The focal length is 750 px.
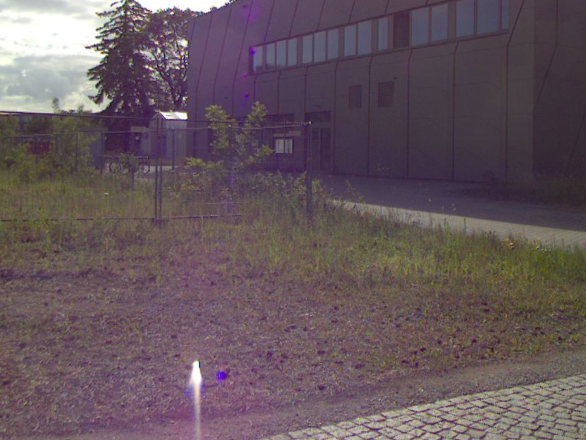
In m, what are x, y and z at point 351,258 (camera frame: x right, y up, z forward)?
(0.73, -0.45, 9.67)

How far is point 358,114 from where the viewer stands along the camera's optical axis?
116ft

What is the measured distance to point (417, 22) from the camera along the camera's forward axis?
113 ft

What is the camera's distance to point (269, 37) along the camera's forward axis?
4315 cm

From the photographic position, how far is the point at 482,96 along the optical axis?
28.9 m

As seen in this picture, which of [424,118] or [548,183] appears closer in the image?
[548,183]

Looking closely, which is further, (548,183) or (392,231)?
(548,183)

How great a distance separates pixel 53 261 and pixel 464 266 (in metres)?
4.91

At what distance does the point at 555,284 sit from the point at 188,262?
415 cm

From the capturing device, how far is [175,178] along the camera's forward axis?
20322mm

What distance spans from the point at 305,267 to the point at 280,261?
1.52ft

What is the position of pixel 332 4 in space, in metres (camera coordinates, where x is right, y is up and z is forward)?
(1.93, 10.12, 36.49)

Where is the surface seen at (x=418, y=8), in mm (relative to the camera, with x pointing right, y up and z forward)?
(5803, 9374, 34540)

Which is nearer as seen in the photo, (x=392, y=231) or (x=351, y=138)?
(x=392, y=231)

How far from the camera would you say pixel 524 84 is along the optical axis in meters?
27.3

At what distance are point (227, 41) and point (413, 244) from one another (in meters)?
37.8

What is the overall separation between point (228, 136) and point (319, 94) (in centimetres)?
1921

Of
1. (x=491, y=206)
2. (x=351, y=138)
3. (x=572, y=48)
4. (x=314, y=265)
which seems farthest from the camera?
(x=351, y=138)

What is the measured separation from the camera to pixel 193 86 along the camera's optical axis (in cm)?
5069

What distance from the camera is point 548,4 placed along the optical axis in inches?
1069

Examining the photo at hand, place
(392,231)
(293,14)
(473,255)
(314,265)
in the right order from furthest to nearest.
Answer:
1. (293,14)
2. (392,231)
3. (473,255)
4. (314,265)

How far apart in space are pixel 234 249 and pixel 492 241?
146 inches

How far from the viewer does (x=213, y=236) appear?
37.3 ft
